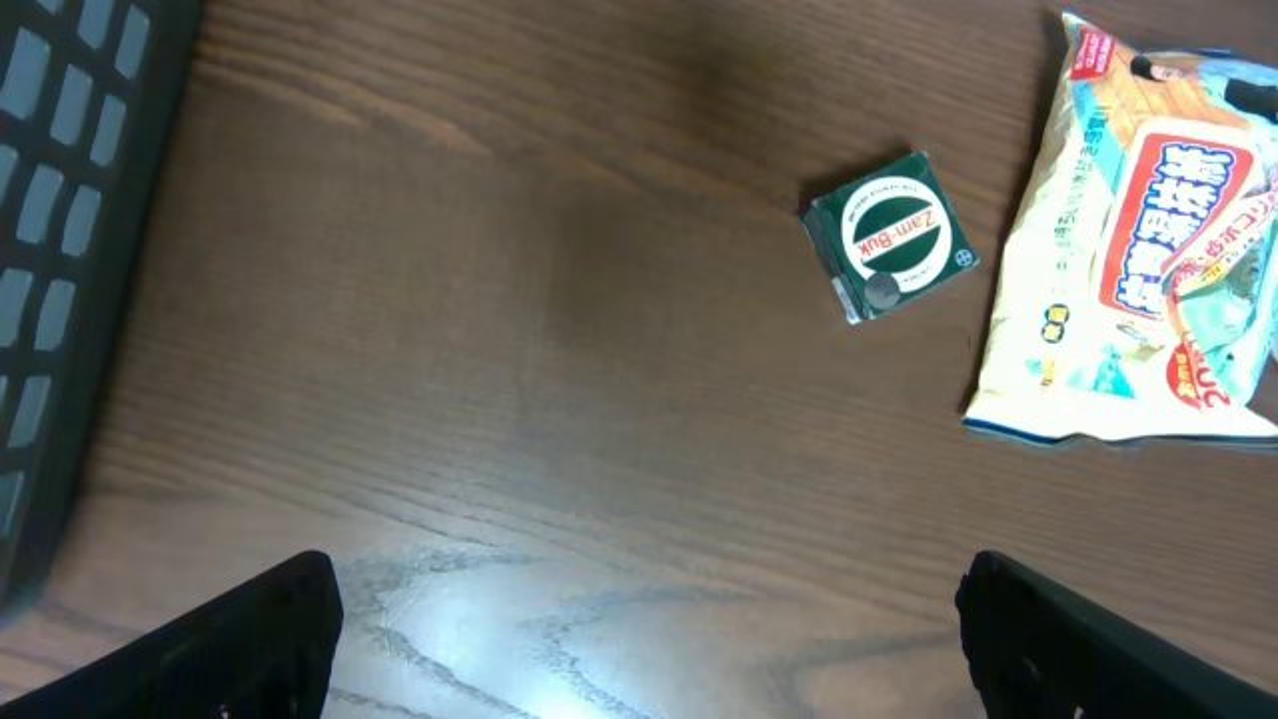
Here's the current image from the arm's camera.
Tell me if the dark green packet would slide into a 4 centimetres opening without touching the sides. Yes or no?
no
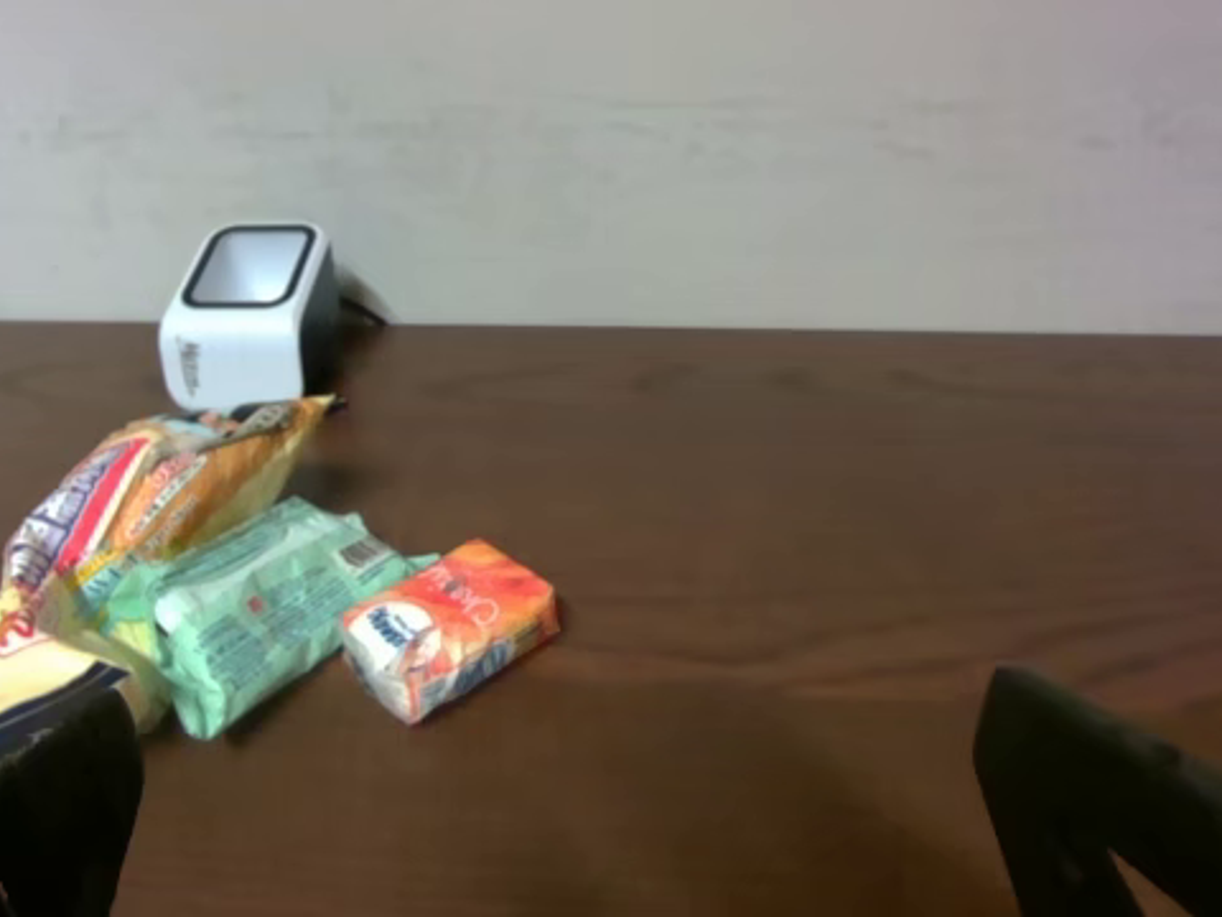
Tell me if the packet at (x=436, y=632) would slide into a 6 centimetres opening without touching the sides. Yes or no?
yes
